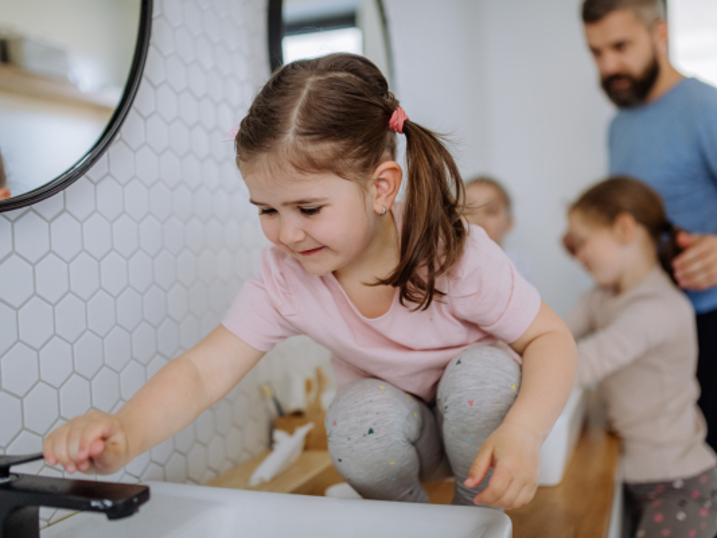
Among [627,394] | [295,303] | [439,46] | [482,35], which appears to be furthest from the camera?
[482,35]

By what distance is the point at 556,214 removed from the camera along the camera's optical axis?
2.37 m

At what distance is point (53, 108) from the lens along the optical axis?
70 centimetres

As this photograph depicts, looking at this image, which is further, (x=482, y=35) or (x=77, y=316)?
(x=482, y=35)

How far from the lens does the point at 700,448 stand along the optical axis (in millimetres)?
1319

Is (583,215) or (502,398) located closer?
(502,398)

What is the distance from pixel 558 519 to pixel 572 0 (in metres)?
1.99

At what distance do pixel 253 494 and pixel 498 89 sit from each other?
209cm

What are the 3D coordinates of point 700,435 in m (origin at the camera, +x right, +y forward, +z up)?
(0.74, 1.35, -0.36)

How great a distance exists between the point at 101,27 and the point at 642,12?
1390 millimetres

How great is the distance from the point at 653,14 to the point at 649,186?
46cm

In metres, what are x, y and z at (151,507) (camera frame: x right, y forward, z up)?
(-0.24, 0.70, -0.27)

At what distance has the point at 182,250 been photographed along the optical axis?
96 cm

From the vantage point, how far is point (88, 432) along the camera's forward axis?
543 millimetres

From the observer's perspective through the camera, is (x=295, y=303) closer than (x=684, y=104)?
Yes

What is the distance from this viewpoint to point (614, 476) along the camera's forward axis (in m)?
1.16

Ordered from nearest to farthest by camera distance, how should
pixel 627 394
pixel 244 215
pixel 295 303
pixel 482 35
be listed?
pixel 295 303
pixel 244 215
pixel 627 394
pixel 482 35

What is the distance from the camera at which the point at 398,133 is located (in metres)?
0.77

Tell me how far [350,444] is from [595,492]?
0.55 meters

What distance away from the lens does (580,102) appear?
2.31m

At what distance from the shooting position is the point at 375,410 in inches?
30.7

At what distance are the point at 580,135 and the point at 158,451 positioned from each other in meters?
1.97

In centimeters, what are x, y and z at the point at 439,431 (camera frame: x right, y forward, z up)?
(11, 88, -23)
